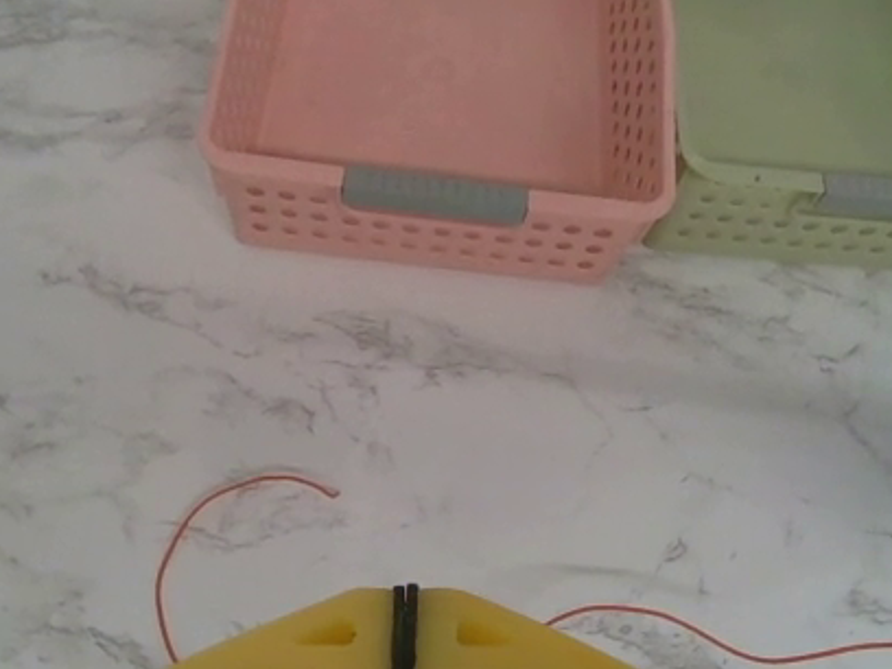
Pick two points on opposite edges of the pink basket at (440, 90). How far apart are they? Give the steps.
True size ~ 21.4 cm
Opposite edges: (217, 66), (672, 66)
Size in pixels = 672 - 217 = 455 px
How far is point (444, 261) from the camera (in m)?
0.433
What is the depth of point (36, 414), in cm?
39.6
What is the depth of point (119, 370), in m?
0.408
